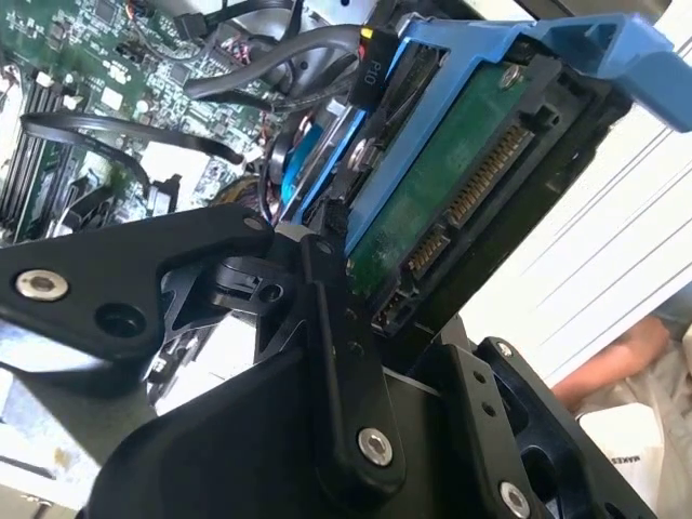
Question: Calculate the distance from the point at column 656, row 131 to the point at column 103, row 163. In cm, please. Roughly is fine. Leave out the unit.
Answer: 44

Question: What depth does the camera see the point at column 589, row 418 at, in cm? Roughly is fine. Leave out the unit.
Answer: 56

Question: Is distance camera to the point at column 87, row 241 smaller than 14 cm?
Answer: Yep.

Question: Which one is more in the foreground, the point at column 50, row 156 or the point at column 686, row 269?
Answer: point at column 50, row 156

Question: Find the depth of the point at column 656, row 131. In cm, please. Roughly is fine. Leave out the unit.
Answer: 33

Question: distance from camera to the point at column 169, row 22, in cm? Roughly is fine. Leave out the unit.
Answer: 29

